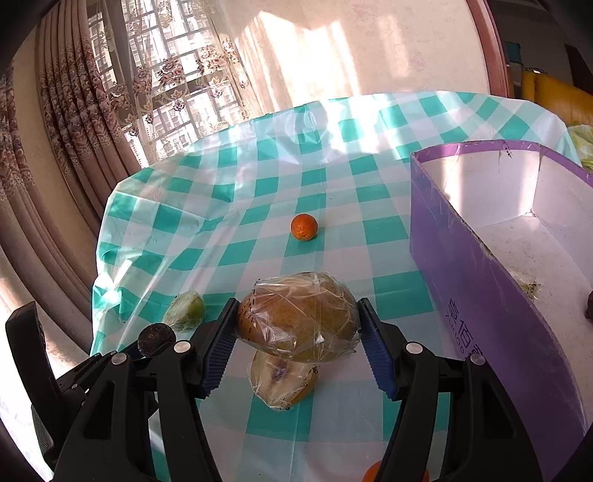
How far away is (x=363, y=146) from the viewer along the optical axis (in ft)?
1.575

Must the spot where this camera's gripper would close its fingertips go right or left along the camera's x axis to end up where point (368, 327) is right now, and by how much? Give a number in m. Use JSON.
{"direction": "right", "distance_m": 0.029}

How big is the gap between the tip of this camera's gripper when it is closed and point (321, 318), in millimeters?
46

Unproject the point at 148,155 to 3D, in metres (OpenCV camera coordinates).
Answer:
(-0.784, -0.472, 0.940)

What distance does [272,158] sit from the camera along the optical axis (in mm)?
544

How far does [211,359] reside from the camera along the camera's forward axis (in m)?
0.073

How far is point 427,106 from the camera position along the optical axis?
406 mm

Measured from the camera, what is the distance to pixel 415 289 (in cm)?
20.9

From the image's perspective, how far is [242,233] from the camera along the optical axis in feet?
1.317

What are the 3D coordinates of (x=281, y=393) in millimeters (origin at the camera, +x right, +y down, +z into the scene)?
(-12, 109, 144)

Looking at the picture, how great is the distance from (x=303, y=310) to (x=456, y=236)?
10.0 centimetres

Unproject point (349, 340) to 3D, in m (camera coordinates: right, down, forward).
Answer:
(0.021, 0.038, 0.085)

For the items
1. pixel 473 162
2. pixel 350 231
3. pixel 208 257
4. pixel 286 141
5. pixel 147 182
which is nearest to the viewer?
pixel 473 162

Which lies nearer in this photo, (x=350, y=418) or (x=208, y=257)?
(x=350, y=418)

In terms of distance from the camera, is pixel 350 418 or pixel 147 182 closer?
pixel 350 418

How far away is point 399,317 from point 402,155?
14.64 inches

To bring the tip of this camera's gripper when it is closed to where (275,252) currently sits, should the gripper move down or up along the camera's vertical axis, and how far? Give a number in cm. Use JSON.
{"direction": "up", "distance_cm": 2.8}

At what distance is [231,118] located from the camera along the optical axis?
4.223 ft

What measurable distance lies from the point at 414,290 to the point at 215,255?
1.001ft

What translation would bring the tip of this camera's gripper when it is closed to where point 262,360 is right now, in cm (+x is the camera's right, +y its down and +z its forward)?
(-3.1, 5.8, 4.3)

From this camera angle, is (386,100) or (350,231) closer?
(350,231)

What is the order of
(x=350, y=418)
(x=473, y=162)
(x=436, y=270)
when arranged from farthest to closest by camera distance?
1. (x=473, y=162)
2. (x=436, y=270)
3. (x=350, y=418)

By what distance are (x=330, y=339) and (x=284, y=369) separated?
0.322ft

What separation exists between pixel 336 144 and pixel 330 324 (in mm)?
506

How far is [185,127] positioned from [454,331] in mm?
1493

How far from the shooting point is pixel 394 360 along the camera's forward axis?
67 mm

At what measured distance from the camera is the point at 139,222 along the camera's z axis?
0.393 meters
